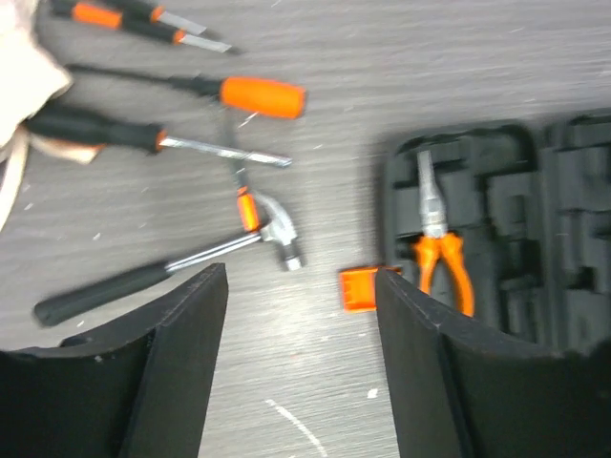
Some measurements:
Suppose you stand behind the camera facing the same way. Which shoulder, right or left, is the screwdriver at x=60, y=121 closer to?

Left

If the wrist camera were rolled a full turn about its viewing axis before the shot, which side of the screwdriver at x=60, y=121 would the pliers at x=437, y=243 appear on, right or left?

Right

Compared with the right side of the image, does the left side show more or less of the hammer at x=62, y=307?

More

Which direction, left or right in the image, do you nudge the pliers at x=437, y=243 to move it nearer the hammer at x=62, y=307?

Left

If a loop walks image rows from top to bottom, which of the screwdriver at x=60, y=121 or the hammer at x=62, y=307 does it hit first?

The screwdriver

